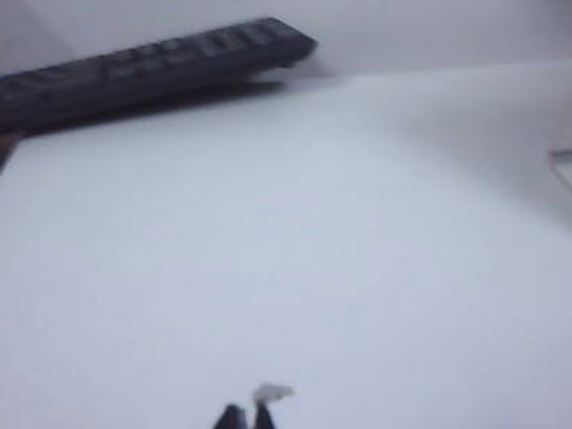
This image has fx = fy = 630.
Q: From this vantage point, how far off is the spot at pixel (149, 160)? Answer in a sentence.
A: The spot at pixel (149, 160) sits 15.7 inches from the camera.
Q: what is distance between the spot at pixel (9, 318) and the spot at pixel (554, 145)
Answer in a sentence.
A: The spot at pixel (9, 318) and the spot at pixel (554, 145) sit about 12.3 inches from each other.
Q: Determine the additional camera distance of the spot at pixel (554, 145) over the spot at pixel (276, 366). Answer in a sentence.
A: The front-to-back separation from the spot at pixel (276, 366) back to the spot at pixel (554, 145) is 5.2 inches.
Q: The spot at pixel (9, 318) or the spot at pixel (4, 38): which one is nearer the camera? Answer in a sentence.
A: Depth-wise, of the spot at pixel (9, 318) and the spot at pixel (4, 38), the nearer is the spot at pixel (9, 318).
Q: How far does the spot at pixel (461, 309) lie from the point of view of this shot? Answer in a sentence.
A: The depth of the spot at pixel (461, 309) is 10.8 inches.
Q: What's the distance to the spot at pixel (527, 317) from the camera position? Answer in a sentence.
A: From the viewpoint of this photo, the spot at pixel (527, 317) is 10.5 inches away.
